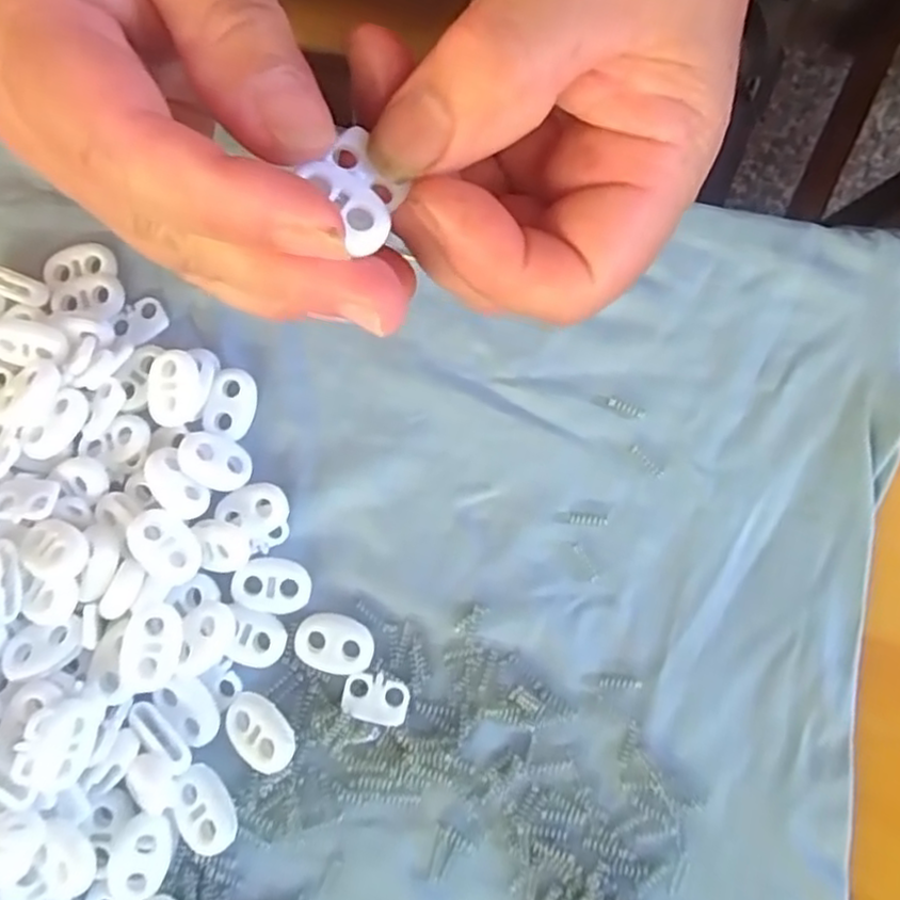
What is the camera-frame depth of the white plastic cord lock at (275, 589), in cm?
20.5
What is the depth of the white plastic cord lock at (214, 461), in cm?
20.9
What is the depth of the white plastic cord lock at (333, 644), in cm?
20.3
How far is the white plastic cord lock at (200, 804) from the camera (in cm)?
19.4
